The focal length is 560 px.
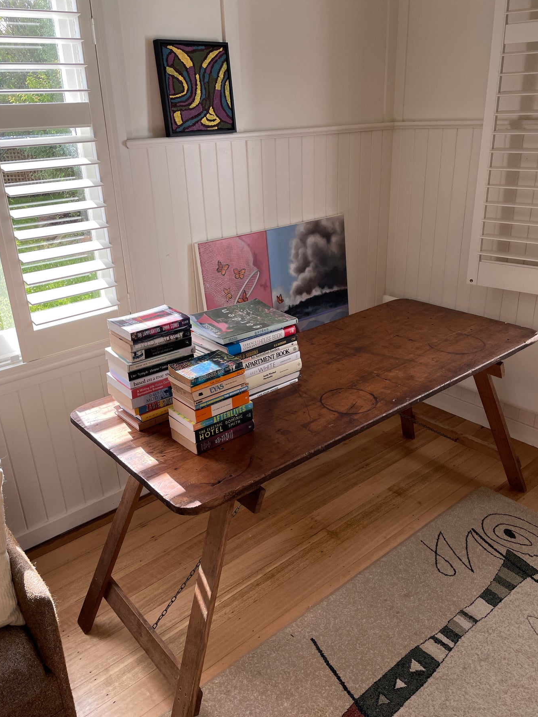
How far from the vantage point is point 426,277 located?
302 cm

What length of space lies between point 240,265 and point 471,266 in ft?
3.55

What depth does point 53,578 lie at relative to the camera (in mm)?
2079

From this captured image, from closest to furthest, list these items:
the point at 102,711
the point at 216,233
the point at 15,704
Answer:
1. the point at 15,704
2. the point at 102,711
3. the point at 216,233

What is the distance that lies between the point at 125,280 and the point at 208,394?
0.89 m

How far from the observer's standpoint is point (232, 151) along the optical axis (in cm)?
233

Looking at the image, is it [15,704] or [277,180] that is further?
[277,180]

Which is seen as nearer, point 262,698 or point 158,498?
point 158,498

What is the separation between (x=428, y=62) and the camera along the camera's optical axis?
270 centimetres

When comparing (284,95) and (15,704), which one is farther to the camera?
(284,95)

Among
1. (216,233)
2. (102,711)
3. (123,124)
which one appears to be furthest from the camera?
(216,233)

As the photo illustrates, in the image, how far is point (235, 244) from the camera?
245cm

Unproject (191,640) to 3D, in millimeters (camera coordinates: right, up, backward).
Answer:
(-203, -740, -1488)

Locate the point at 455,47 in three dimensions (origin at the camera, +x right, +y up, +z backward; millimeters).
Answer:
(865, 1440, -2584)

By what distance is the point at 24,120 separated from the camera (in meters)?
1.78

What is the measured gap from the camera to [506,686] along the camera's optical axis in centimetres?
165

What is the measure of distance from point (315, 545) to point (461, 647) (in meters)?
0.63

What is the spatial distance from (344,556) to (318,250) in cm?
143

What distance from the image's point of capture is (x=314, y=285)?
2.81m

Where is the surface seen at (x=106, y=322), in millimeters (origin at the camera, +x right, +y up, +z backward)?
(-626, 140, -2157)

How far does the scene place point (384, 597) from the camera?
1.96m

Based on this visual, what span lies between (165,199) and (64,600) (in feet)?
5.01

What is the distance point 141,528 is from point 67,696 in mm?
994
